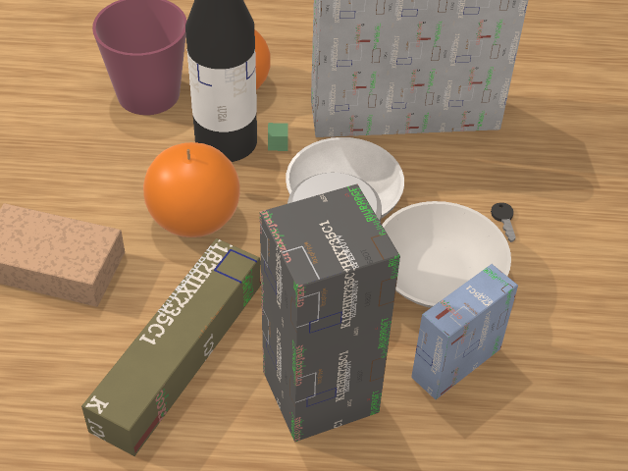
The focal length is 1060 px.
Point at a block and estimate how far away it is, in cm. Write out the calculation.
Pixel: (278, 136)
Edges: (278, 123), (278, 150)
Size in pixels = 150 - 123 = 27 px
Real size: about 2.6 cm
Depth = focal length * real size / size in pixels = 1060 * 2.6 / 27 = 102.1 cm
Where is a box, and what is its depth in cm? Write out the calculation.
Pixel: (172, 347)
Edges: (102, 438), (241, 250)
Size in pixels = sqrt((241 - 102)^2 + (438 - 250)^2) = 234 px
Real size: about 19.1 cm
Depth = focal length * real size / size in pixels = 1060 * 19.1 / 234 = 86.5 cm
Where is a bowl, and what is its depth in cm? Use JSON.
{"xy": [443, 248], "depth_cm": 94.0}
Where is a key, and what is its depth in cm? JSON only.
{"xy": [504, 218], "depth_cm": 96.6}
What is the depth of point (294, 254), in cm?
68.5
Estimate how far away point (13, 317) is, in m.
0.886
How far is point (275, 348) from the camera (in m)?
0.786
